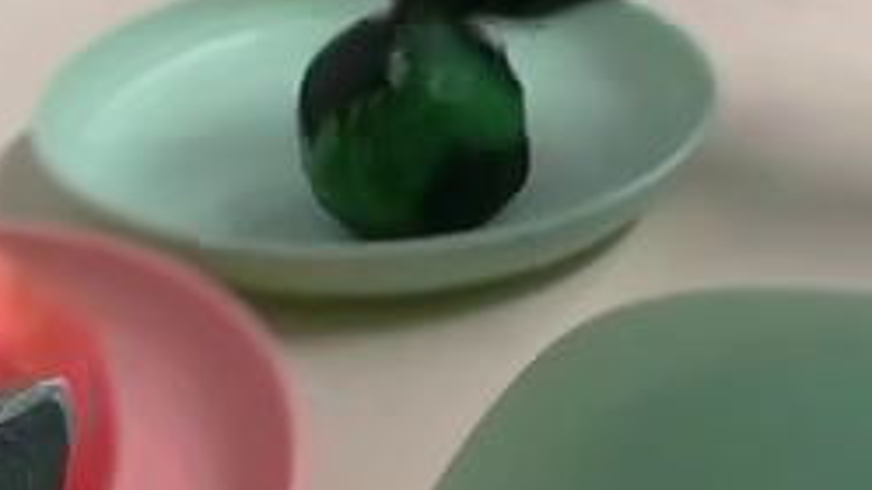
Measure the width of the green fruit at (411, 103) from the image. (in metres) Round it.
Answer:
I'd say 0.05 meters.
What depth would a depth sensor at the camera report for the green fruit at (411, 103)? (in metres) Round it.
Answer:
It's roughly 0.33 meters from the lens.
